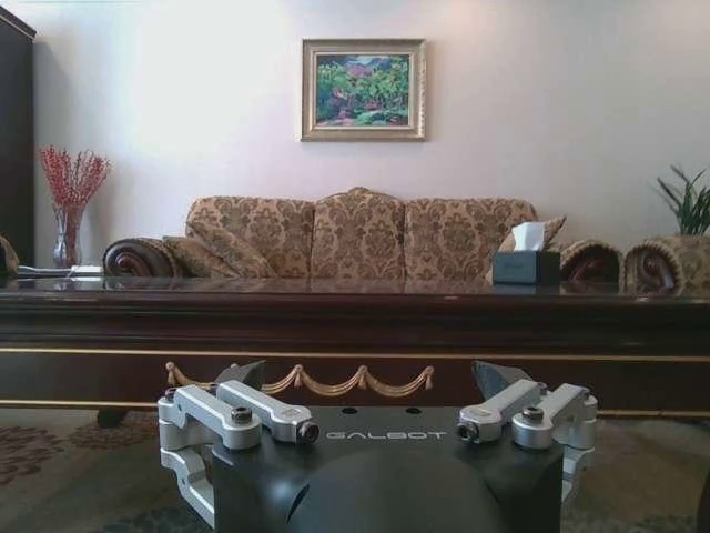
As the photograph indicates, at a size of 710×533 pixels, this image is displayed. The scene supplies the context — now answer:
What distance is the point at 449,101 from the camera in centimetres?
281.5

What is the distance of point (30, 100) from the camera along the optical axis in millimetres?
2877

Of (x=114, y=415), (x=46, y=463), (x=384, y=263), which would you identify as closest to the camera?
(x=46, y=463)

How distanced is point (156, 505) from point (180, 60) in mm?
2796

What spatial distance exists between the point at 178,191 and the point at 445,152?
178.4cm

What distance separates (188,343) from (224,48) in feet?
8.915

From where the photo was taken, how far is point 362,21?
2.834 m

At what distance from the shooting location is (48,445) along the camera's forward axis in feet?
4.343

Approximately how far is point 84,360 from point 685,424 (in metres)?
1.852

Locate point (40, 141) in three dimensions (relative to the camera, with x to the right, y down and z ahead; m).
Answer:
(-2.098, -0.875, 2.927)

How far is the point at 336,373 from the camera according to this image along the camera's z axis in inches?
29.22

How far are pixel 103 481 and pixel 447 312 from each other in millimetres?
1011

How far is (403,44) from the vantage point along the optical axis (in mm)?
2806

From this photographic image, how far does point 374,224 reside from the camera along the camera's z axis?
100.11 inches

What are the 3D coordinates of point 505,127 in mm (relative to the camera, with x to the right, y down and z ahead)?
(1012, -926, 2799)

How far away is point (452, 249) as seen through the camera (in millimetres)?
2460

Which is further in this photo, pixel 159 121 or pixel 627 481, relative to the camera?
pixel 159 121

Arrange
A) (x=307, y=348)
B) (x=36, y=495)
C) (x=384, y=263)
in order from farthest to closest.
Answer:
(x=384, y=263) > (x=36, y=495) > (x=307, y=348)

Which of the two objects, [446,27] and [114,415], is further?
[446,27]

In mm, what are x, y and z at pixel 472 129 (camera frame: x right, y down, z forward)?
(798, -914, 2809)

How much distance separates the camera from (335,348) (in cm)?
73.9

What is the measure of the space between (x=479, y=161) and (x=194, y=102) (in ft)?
6.309

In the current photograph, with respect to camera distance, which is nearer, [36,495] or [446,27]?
[36,495]
